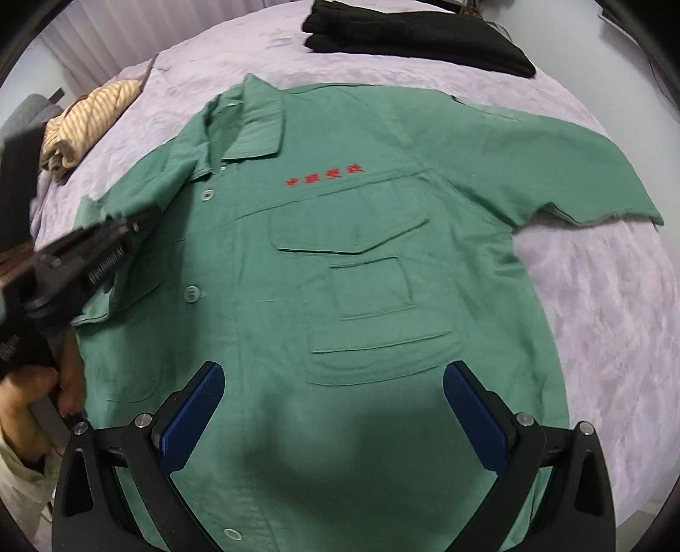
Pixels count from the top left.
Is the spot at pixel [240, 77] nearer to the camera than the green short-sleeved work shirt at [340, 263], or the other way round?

green short-sleeved work shirt at [340, 263]

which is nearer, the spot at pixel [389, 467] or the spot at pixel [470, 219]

spot at pixel [389, 467]

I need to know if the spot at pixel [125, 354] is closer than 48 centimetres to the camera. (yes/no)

Yes

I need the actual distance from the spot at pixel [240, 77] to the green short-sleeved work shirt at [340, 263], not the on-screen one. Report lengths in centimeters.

42.5

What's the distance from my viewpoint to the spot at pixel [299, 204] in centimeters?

22.4

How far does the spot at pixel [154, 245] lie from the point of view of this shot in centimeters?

23.7

